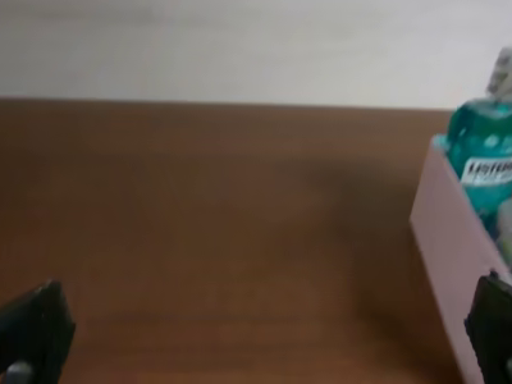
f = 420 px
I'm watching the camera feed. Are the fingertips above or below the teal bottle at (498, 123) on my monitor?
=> below
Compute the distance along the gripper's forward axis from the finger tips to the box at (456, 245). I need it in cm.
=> about 16.9 cm
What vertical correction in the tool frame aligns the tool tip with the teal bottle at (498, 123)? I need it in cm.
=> down by 4.1 cm
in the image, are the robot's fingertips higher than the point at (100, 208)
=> no
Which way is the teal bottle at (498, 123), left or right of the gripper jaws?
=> right
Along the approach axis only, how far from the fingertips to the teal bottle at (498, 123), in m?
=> about 0.214 m
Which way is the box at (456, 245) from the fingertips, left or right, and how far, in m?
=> right by 0.132 m
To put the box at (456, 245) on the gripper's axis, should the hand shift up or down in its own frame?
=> down
